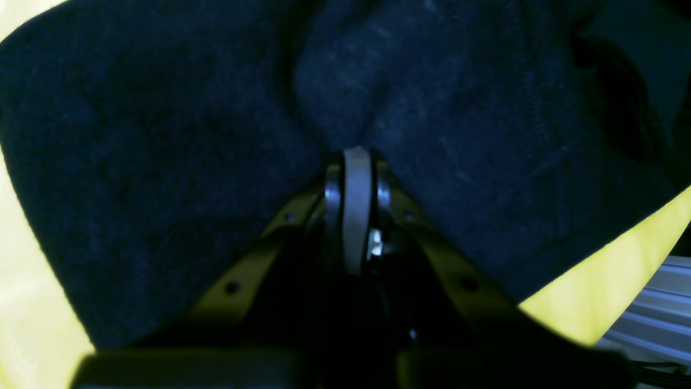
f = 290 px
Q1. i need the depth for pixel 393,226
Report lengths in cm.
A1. 9.0 centimetres

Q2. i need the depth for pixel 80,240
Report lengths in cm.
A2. 10.2 centimetres

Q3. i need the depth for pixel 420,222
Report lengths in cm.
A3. 8.8 centimetres

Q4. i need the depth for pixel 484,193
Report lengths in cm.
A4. 14.3 centimetres

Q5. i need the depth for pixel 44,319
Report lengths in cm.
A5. 9.8 centimetres

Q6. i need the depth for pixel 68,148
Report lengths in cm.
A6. 10.2 centimetres

